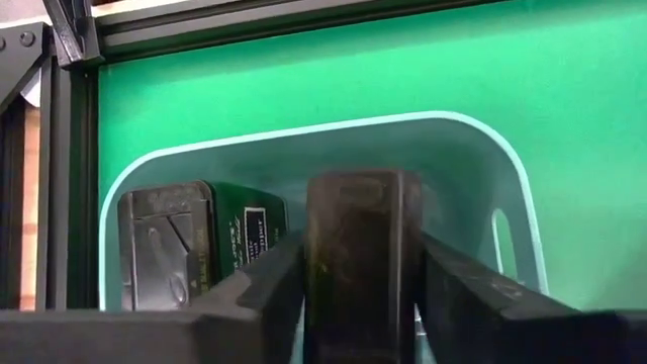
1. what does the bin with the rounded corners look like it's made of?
It looks like it's made of plastic.
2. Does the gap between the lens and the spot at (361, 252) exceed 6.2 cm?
yes
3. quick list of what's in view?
tray, two dark containers, gripper jaws, black frame, green surface
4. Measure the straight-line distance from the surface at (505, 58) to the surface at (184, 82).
It's about 18.0 cm.
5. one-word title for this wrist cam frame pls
Gripping
